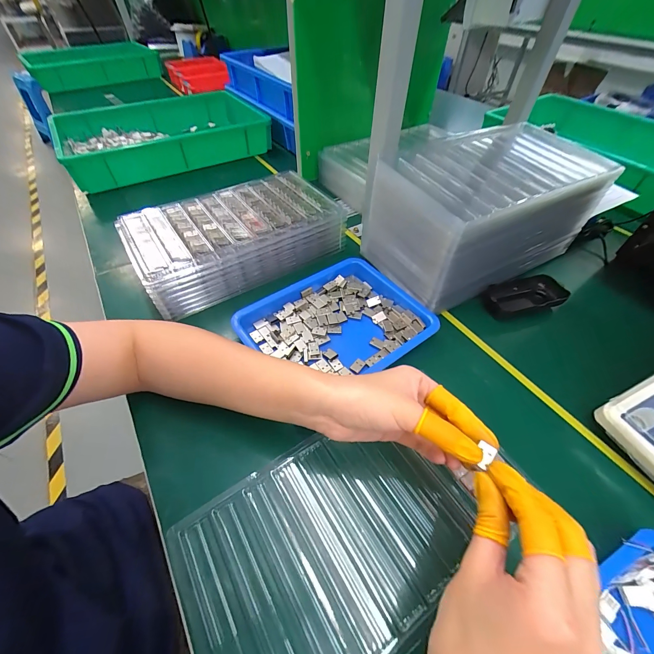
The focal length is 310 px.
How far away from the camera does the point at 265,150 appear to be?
78.6cm

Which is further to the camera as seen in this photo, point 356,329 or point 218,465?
point 356,329

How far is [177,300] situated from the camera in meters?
0.420

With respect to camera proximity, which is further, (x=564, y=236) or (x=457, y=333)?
(x=564, y=236)

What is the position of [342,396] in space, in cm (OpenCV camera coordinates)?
(1.2, 5.2, 23.0)

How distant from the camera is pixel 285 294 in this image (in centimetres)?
42.0

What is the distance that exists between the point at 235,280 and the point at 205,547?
31.1 cm

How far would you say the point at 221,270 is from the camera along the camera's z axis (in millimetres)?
414

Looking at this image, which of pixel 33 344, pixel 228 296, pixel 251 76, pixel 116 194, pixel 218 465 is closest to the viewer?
pixel 33 344

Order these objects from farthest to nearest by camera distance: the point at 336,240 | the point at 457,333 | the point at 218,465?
1. the point at 336,240
2. the point at 457,333
3. the point at 218,465

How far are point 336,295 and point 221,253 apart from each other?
0.540 ft

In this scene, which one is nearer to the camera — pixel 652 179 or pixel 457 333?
pixel 457 333

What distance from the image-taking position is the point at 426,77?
1.963ft

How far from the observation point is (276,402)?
25.2 cm

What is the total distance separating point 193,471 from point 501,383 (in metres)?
0.338

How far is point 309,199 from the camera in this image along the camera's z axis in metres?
0.486

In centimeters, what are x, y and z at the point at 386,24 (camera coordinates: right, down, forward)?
(6.9, -35.0, 35.8)

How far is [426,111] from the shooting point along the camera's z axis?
27.67 inches

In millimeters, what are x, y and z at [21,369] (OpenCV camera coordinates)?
(-217, 30, 220)

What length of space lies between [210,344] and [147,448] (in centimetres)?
12.5

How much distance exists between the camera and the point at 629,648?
8.53 inches

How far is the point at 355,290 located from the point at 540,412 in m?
0.262

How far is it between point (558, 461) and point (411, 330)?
208 millimetres
